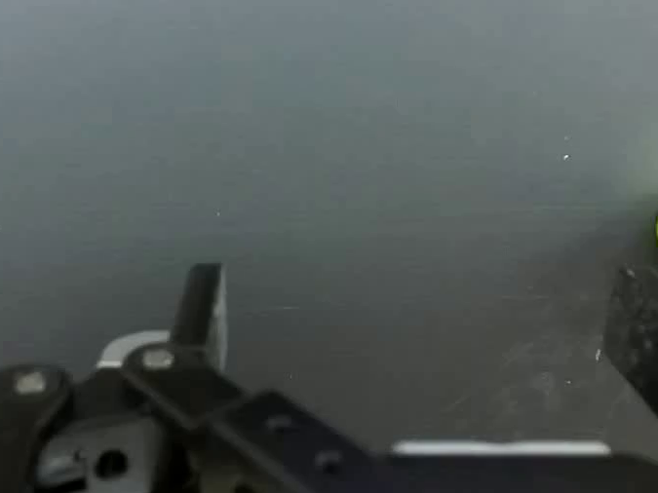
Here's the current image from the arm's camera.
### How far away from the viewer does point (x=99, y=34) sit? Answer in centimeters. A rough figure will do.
It's 41 cm away.

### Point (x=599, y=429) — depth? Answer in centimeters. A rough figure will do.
59 cm from the camera.

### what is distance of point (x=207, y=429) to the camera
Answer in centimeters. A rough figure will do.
Roughly 9 cm from the viewpoint.

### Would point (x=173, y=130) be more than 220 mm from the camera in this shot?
Yes.

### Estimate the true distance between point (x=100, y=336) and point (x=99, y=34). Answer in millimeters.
approx 197 mm

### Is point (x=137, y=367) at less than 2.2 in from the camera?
No.

